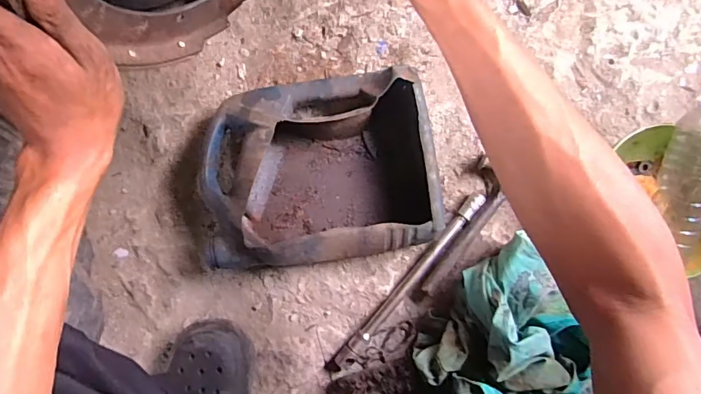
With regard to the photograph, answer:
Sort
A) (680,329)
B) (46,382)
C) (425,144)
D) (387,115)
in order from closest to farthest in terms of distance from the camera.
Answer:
(680,329), (46,382), (425,144), (387,115)

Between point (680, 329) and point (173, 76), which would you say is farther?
point (173, 76)

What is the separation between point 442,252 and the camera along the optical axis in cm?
64.9

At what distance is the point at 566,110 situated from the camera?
299 mm

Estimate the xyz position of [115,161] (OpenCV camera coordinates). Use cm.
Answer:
(-34.6, -5.3, 68.9)

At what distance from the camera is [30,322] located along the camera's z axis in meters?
0.280

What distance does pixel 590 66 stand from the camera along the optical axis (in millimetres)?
685

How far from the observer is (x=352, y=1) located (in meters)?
0.696

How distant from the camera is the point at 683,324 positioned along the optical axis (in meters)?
0.263

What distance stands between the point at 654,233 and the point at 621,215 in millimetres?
22

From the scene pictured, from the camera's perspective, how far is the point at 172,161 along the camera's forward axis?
26.73 inches

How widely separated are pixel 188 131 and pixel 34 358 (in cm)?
45.0

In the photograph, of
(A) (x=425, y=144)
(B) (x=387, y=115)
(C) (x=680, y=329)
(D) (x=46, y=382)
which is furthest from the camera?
(B) (x=387, y=115)

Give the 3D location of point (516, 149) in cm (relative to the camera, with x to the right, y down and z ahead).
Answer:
(10.9, -3.1, 30.8)

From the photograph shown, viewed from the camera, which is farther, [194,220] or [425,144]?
[194,220]

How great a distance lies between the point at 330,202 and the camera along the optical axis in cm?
66.5

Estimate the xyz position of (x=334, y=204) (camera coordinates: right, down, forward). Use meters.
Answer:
(-0.023, 0.011, 0.665)

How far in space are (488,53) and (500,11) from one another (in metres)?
0.451

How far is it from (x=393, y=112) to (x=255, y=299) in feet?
1.087

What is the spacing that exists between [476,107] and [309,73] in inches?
16.34

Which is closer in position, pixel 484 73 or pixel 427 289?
pixel 484 73

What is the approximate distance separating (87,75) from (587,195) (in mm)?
314

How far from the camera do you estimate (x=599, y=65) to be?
2.240 feet
